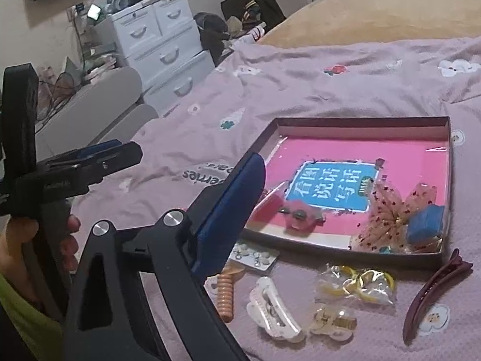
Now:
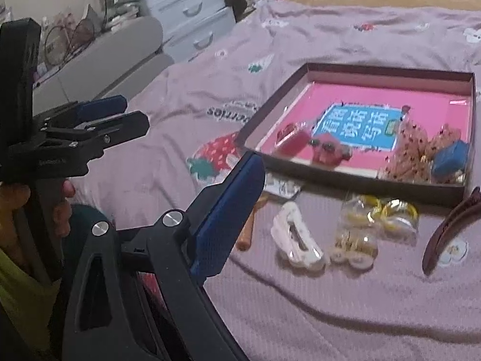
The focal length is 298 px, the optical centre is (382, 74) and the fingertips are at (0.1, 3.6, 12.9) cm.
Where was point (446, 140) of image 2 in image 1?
[421, 201]
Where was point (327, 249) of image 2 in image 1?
[305, 324]
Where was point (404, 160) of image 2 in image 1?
[377, 225]
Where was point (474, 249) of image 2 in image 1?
[455, 316]
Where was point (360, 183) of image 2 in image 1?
[334, 254]
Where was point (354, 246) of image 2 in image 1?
[330, 321]
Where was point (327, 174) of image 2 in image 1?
[300, 244]
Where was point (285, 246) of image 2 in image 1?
[262, 323]
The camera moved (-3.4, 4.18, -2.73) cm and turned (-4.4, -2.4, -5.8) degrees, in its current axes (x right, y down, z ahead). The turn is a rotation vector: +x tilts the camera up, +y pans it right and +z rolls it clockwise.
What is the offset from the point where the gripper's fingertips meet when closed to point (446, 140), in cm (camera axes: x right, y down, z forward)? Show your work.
In image 1: (421, 201)
Lens distortion: too large to triangulate
Estimated depth ~ 34.1 cm
Right of the camera ~ 7.6 cm
Down from the camera ~ 7.9 cm
Offset = (right, down, depth) - fingertips = (7.6, 7.9, 34.1) - (0.1, 3.6, 12.9) = (7.5, 4.3, 21.2) cm
Would the fingertips close on that exact spot? no
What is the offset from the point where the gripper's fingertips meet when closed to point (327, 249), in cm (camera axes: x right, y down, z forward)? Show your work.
In image 1: (305, 324)
Lens distortion: too large to triangulate
Estimated depth ~ 25.7 cm
Right of the camera ~ -5.5 cm
Down from the camera ~ 17.5 cm
Offset = (right, down, depth) - fingertips = (-5.5, 17.5, 25.7) - (0.1, 3.6, 12.9) = (-5.6, 13.9, 12.8) cm
Would the fingertips close on that exact spot? no
